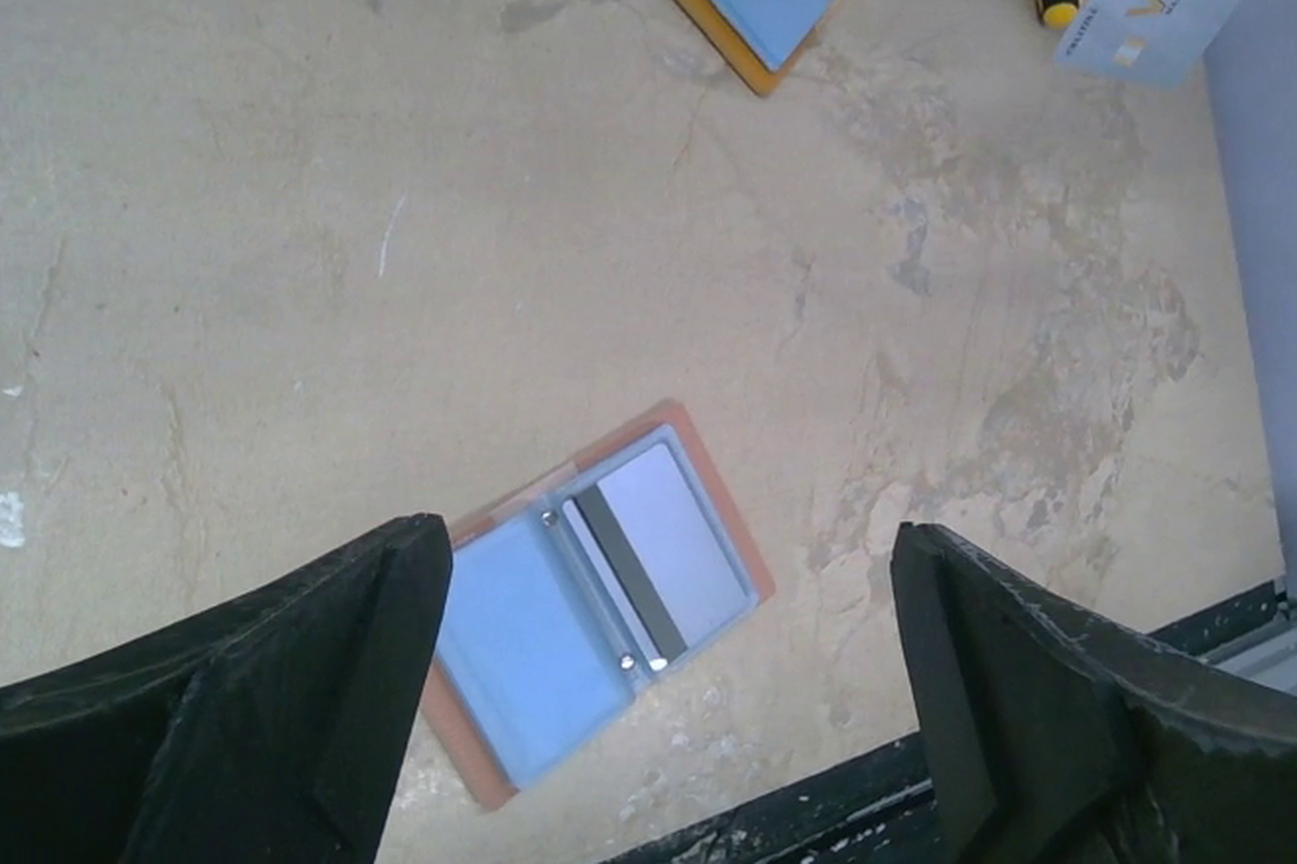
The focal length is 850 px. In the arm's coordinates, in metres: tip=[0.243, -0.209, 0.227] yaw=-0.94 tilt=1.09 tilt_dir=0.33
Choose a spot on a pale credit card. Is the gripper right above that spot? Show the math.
Pale credit card: at (666, 540)
Spot straight below the gripper: (417, 537)
Error right in the image ≈ 0.105 m
Error up in the image ≈ 0.000 m
Image right, in the arm's axes = (cos(yaw), sin(yaw)) = (cos(-0.94), sin(-0.94)) = (0.590, -0.808)
Image up, in the arm's axes = (-sin(yaw), cos(yaw)) = (0.808, 0.590)
Move = error right × image right + error up × image up = 0.105 × (0.590, -0.808) + 0.000 × (0.808, 0.590) = (0.062, -0.085) m
New position = tip + move = (0.243, -0.209) + (0.062, -0.085) = (0.305, -0.294) m
Distance to move = √(0.062² + (-0.085)²) = 0.105 m
Lined up (within 0.02 m)? 0.105 ≥ 0.02, so no
